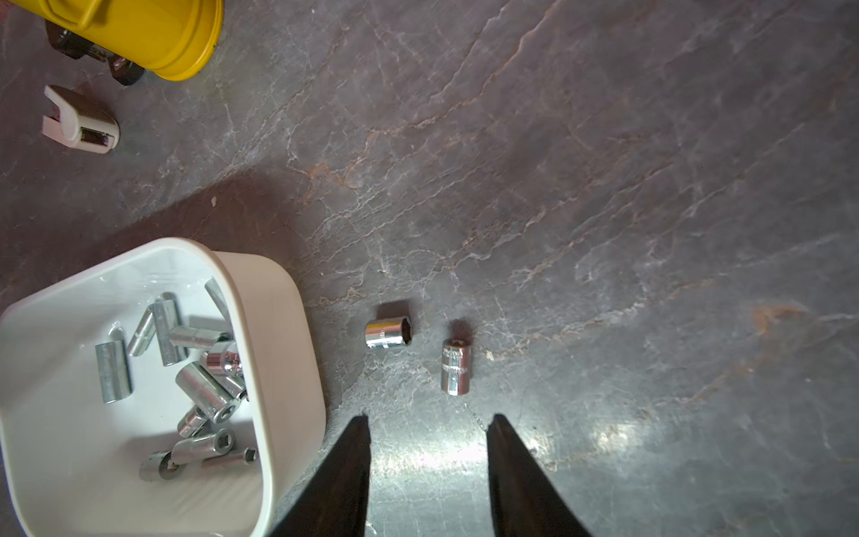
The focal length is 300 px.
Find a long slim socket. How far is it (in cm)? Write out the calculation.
Pixel: (213, 444)
Endpoints: (171, 455), (233, 439)
Span in the image = √((233 − 171)² + (455 − 439)²) = 64 px
Actual span ≈ 5.0 cm
Distance from the camera = focal length × actual span / span in the image = 300 × 5.0 / 64 = 23.4 cm
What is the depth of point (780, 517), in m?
0.14
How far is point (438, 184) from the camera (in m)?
0.18
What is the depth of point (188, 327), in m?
0.24
